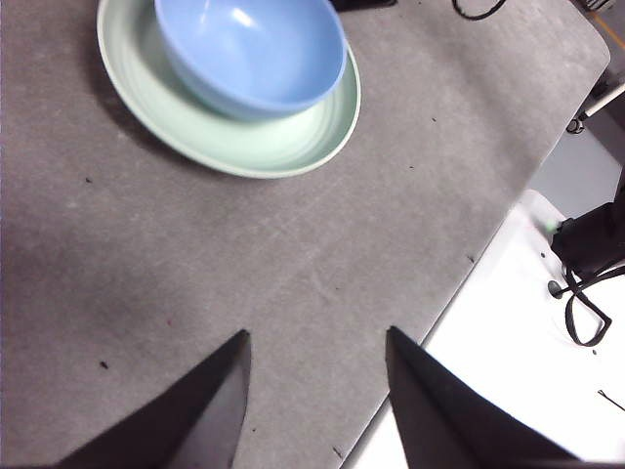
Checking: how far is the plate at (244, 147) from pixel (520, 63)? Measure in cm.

45.7 cm.

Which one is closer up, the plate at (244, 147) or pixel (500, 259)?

The plate at (244, 147).

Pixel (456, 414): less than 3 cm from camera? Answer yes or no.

No.

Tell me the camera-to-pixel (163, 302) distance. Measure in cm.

28.8 cm.

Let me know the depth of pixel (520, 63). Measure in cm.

61.7 cm.

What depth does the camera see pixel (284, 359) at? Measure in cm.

30.8 cm.

